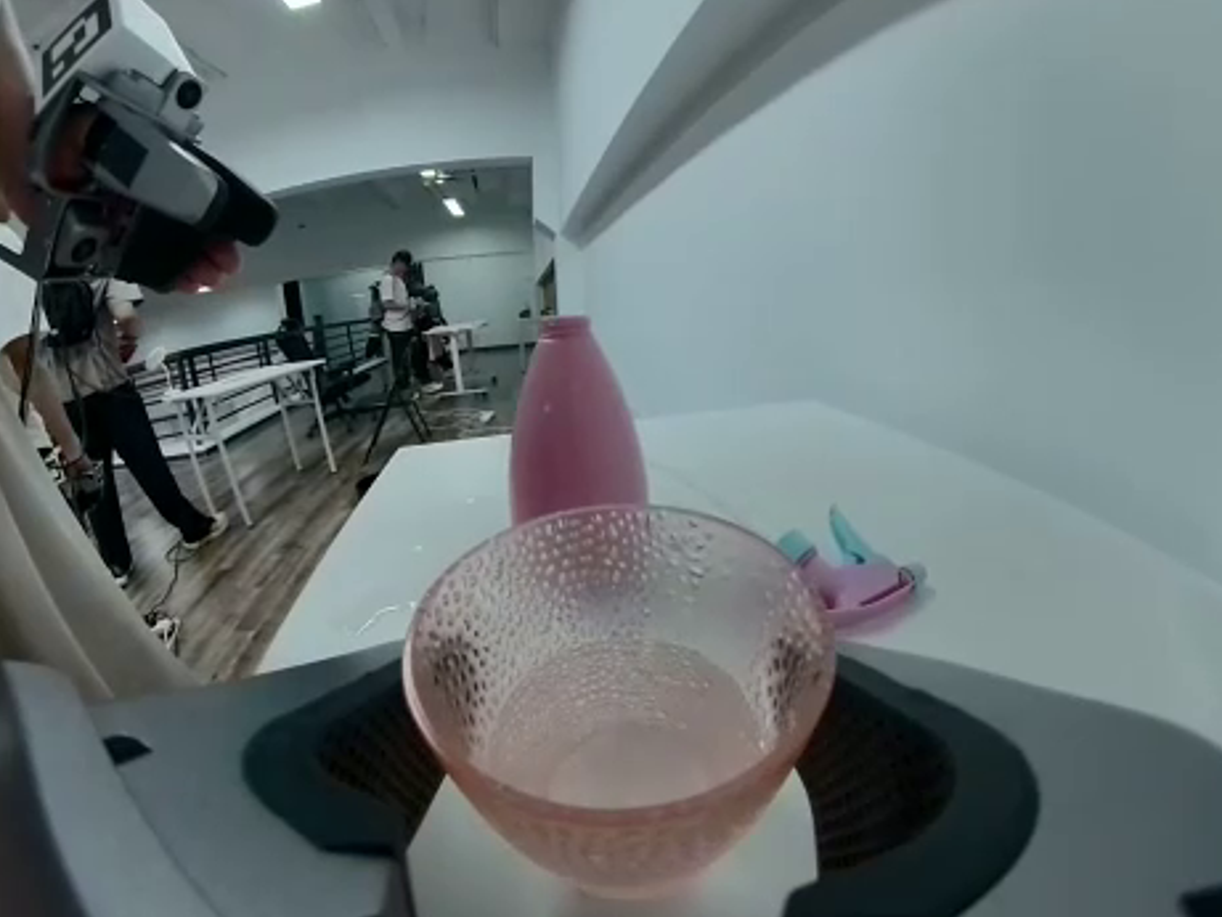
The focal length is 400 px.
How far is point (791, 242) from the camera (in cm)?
66.1
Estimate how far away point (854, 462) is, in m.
0.366
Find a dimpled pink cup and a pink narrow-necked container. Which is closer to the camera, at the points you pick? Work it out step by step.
Dimpled pink cup: at (618, 687), depth ≈ 9.5 cm
Pink narrow-necked container: at (573, 428), depth ≈ 19.6 cm
Comparison: 9.5 < 19.6
Closer: dimpled pink cup
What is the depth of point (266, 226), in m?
0.155
